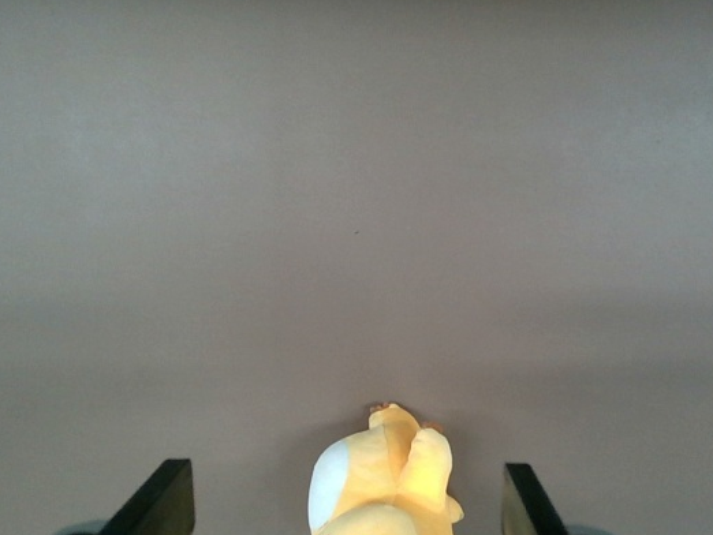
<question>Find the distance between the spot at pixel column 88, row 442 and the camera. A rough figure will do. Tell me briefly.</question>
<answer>It's 0.58 metres away.</answer>
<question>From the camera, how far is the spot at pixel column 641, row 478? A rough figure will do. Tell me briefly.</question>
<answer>About 0.54 metres.</answer>
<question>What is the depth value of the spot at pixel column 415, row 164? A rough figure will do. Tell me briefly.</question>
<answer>Around 0.52 metres.</answer>
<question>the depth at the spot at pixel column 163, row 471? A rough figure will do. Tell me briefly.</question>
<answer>The depth is 0.14 metres.</answer>
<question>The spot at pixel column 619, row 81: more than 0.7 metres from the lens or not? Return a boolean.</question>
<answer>false</answer>
